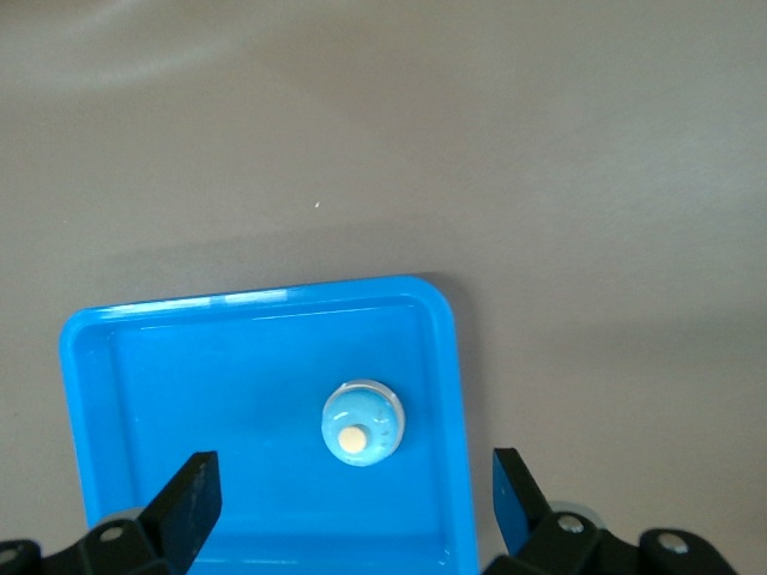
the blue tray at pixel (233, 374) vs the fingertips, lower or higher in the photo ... higher
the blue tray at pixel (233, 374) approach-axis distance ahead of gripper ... 224 mm
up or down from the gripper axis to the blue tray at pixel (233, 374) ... down
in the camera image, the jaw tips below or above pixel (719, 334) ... below
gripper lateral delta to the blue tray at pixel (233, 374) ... 116 mm left
